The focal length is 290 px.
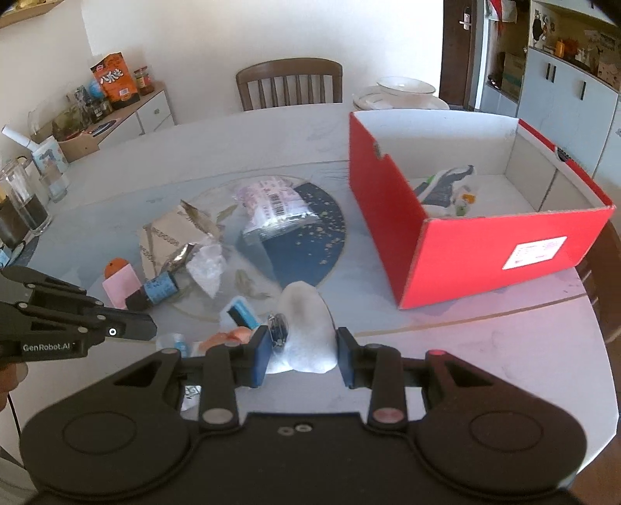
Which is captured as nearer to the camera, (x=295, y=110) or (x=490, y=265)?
(x=490, y=265)

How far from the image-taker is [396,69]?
105.1cm

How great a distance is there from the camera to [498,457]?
36 mm

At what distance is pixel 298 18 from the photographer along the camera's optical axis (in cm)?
87.9

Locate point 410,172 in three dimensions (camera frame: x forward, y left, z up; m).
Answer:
(0.379, -0.152, 0.131)

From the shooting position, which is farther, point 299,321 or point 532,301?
point 532,301

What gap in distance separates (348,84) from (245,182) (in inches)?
40.63

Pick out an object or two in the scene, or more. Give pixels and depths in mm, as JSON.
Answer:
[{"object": "open red box", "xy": [485, 252], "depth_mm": 201}, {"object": "packet", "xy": [240, 310], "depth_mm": 242}, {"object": "white fluffy toy", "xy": [307, 318], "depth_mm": 138}]

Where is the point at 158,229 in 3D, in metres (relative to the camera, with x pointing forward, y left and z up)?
(0.311, 0.172, 0.041)

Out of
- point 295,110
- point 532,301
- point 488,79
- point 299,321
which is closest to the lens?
point 299,321

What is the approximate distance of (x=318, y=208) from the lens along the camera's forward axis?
1.195ft

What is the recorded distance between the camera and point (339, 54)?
101.4 cm

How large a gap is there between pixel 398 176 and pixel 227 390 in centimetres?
20.0

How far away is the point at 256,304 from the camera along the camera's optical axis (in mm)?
277

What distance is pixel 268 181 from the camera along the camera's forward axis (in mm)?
333

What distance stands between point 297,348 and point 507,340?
0.218m

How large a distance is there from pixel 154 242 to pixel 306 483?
0.331m

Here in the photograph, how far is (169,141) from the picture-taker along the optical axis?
0.590m
